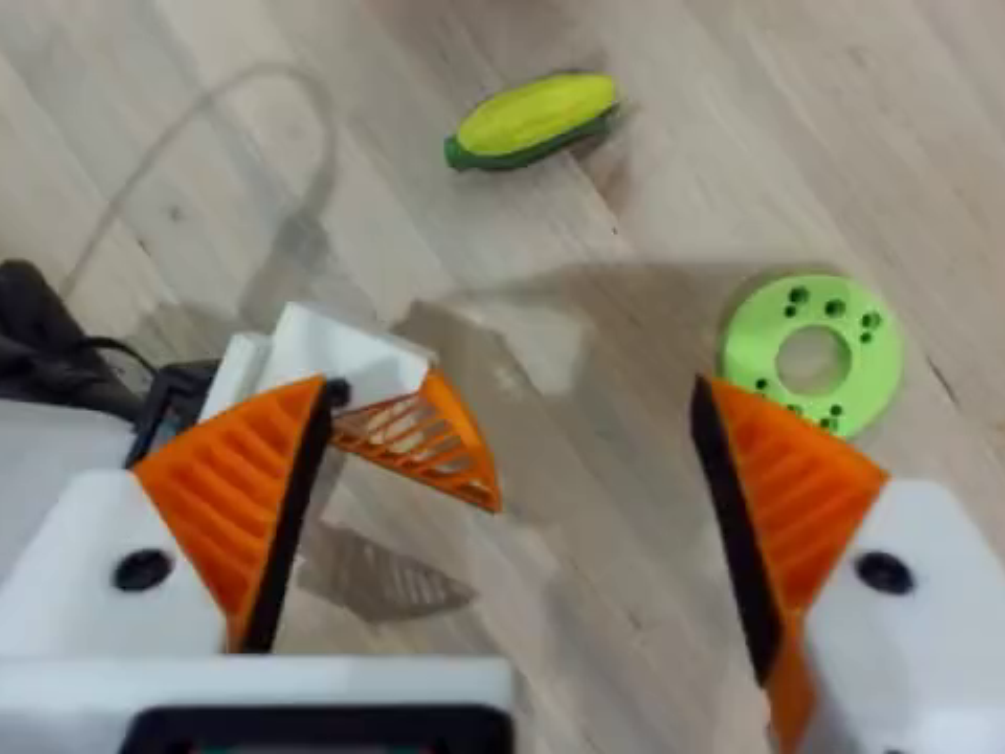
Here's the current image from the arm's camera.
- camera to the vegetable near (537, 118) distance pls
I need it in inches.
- 15.3 in
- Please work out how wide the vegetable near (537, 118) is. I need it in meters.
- 0.038 m
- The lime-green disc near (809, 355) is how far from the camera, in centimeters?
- 41.3 cm
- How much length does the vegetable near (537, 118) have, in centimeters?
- 9.5 cm
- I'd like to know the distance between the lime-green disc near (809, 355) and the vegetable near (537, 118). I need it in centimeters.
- 19.2 cm
